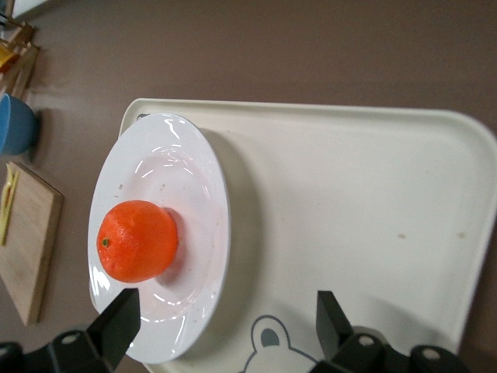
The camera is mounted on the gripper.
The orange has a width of 7 cm.
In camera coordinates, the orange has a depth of 25 cm.
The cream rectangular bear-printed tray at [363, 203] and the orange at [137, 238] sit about 18 cm from each other.
